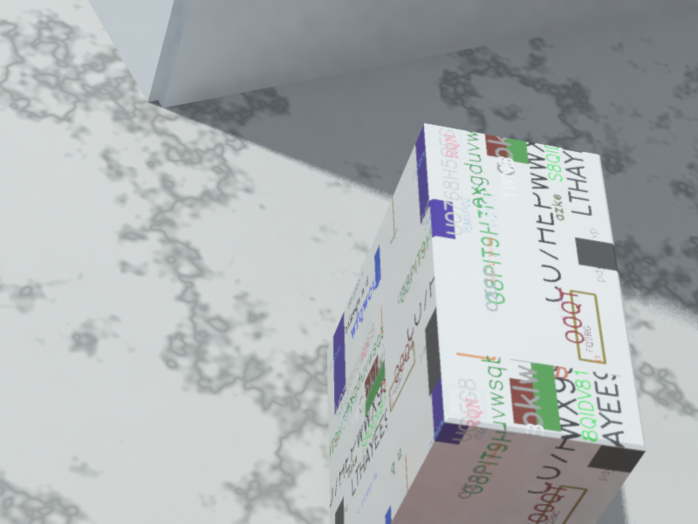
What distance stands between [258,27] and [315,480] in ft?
0.495

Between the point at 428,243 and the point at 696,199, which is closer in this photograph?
the point at 428,243

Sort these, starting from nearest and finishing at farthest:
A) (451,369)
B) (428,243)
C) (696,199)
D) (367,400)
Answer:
1. (451,369)
2. (428,243)
3. (367,400)
4. (696,199)

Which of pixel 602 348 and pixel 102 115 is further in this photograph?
pixel 102 115

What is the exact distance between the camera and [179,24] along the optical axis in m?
0.541

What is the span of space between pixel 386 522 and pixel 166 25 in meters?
0.190

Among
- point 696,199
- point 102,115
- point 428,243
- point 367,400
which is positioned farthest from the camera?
point 696,199

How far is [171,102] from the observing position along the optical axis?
564mm

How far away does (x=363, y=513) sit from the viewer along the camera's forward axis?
445 millimetres

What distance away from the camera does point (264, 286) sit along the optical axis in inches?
20.77

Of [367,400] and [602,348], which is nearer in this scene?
[602,348]

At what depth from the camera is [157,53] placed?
55.0cm

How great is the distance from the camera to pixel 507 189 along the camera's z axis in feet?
1.439

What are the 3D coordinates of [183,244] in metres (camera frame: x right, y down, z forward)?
(-0.049, -0.005, 0.530)

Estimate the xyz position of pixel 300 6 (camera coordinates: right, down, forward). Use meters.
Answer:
(-0.015, -0.080, 0.558)

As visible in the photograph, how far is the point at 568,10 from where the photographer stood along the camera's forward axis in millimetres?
634

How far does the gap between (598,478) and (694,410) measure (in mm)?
145

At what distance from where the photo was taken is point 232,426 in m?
0.492

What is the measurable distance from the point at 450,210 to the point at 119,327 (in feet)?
0.397

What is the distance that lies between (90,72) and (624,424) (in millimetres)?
240

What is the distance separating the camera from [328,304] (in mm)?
530

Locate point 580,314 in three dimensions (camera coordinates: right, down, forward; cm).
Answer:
(5.4, 1.2, 41.8)

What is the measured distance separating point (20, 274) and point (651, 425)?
0.629 ft
